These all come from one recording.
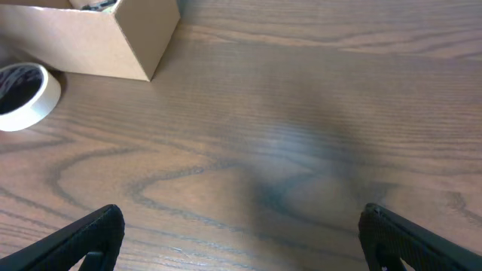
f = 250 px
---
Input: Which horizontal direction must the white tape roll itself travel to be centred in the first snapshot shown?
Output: right
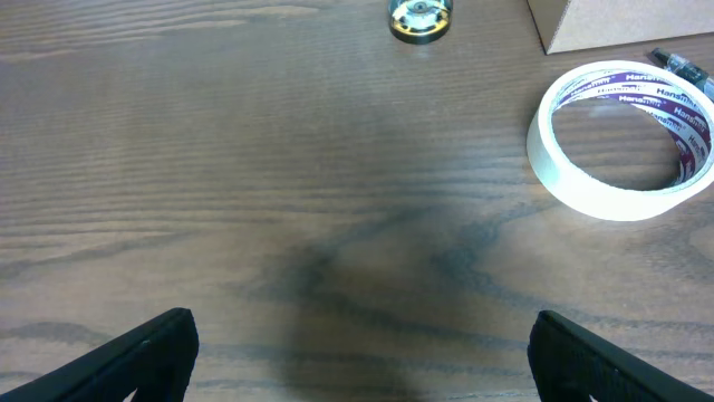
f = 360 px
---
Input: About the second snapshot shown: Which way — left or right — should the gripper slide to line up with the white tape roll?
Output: right
